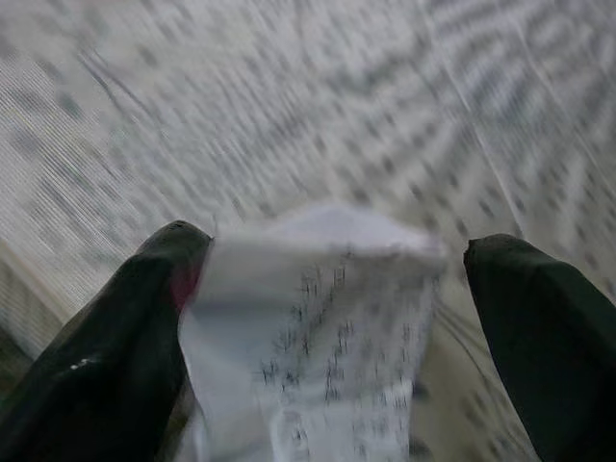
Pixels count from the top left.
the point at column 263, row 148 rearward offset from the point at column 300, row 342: 6 cm
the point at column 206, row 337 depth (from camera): 8 cm
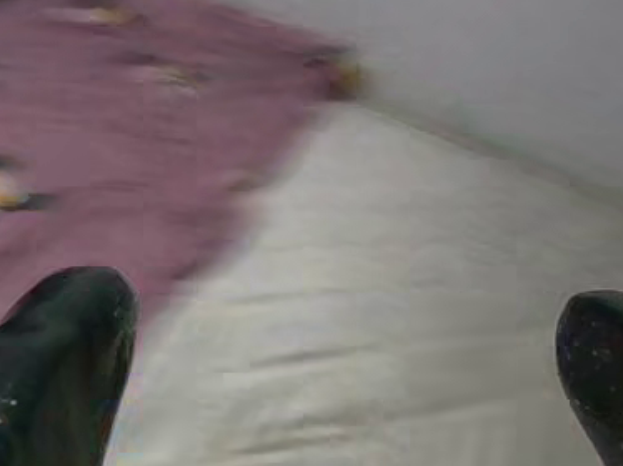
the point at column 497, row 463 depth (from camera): 62 cm
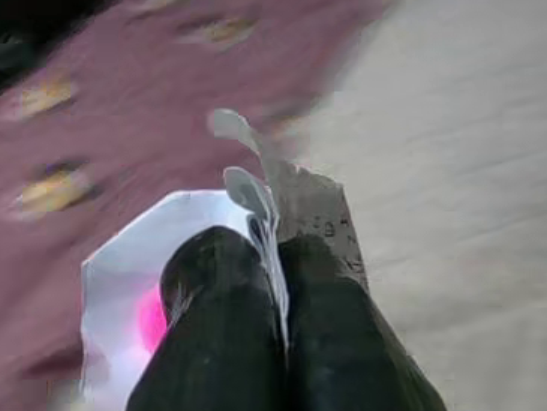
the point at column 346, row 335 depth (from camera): 7 cm
